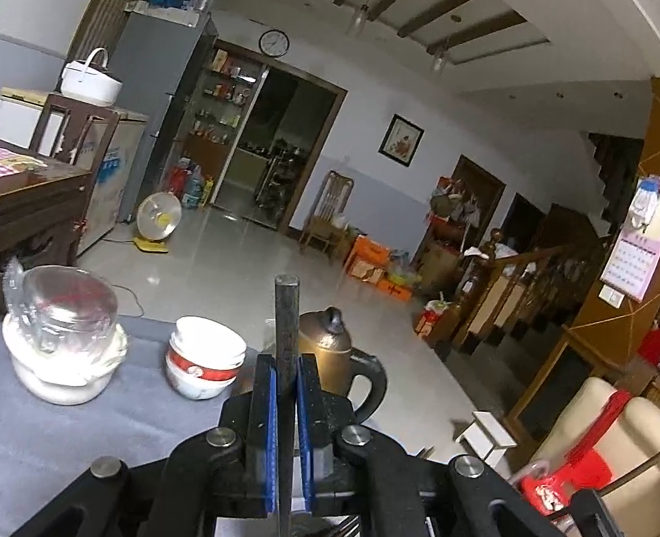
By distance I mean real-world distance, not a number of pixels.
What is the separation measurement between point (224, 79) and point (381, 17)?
2.104m

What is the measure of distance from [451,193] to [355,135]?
5.478ft

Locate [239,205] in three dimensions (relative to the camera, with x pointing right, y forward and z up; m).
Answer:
(-1.224, 4.861, 0.865)

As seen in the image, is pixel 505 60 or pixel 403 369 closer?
pixel 403 369

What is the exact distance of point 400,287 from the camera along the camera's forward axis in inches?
178.74

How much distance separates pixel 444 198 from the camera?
5.138 m

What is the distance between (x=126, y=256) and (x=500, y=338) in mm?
3311

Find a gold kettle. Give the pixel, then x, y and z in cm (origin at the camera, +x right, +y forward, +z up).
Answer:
(335, 356), at (0.9, 51.0, -12.4)

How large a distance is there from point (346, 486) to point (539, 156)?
638.8 centimetres

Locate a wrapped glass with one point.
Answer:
(65, 338)

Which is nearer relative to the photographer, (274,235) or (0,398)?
(0,398)

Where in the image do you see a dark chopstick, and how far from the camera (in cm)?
[287, 314], 10.4 cm

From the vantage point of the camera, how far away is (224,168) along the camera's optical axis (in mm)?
4450

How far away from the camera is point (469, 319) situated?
321.4 cm

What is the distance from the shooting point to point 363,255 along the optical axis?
451.2cm

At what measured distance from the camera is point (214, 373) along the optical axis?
50.5 cm

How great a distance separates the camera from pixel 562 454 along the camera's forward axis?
1.419 m

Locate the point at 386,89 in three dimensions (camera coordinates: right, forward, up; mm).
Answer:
(809, 4434, 2353)

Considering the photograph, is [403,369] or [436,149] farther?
[436,149]

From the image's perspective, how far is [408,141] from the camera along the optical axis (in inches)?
187.37
